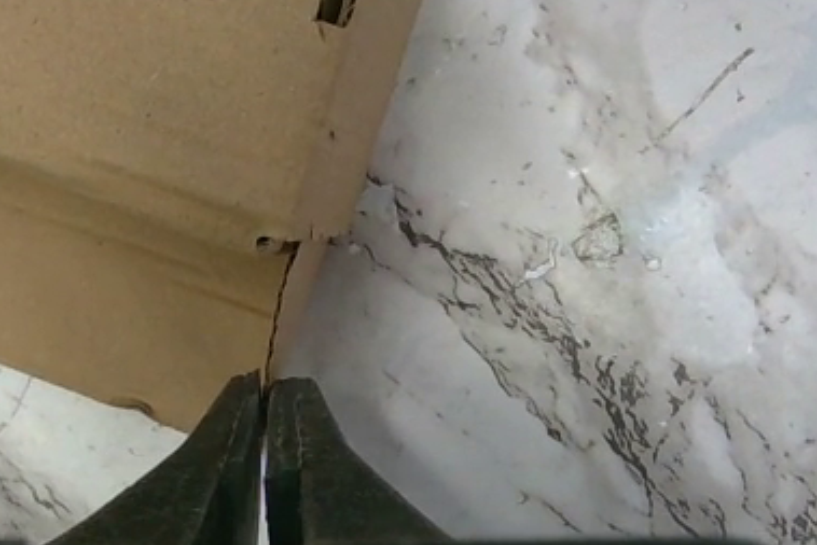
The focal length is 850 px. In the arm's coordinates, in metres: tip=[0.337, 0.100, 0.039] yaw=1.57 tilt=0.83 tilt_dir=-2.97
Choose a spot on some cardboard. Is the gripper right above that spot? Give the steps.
Cardboard: at (29, 87)
Where the gripper would land: (295, 367)
Error right in the picture ≈ -0.029 m
Error up in the picture ≈ 0.049 m
Picture right, in the arm's axes = (cos(yaw), sin(yaw)) = (cos(1.57), sin(1.57)) = (0.001, 1.000)
Picture up, in the arm's axes = (-sin(yaw), cos(yaw)) = (-1.000, 0.001)
Move = error right × picture right + error up × picture up = -0.029 × (0.001, 1.000) + 0.049 × (-1.000, 0.001) = (-0.049, -0.029) m
Goal = tip + move = (0.337, 0.100) + (-0.049, -0.029) = (0.288, 0.071) m
Length of the move = √((-0.049)² + (-0.029)²) = 0.057 m
Lined up (within 0.02 m)? 0.057 ≥ 0.02, so no
